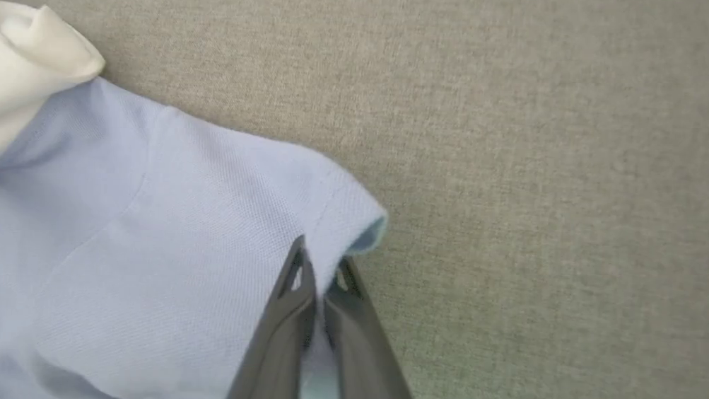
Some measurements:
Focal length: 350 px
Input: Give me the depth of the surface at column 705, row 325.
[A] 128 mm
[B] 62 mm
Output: [A]
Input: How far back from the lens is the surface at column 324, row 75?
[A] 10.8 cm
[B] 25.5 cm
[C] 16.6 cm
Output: [C]
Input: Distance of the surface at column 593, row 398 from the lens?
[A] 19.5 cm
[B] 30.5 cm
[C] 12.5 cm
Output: [C]
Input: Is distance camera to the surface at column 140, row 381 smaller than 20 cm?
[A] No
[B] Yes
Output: [B]
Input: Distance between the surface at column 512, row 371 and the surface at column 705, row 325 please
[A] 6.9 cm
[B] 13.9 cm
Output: [A]
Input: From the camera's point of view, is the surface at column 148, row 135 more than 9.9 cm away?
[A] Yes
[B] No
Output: [A]
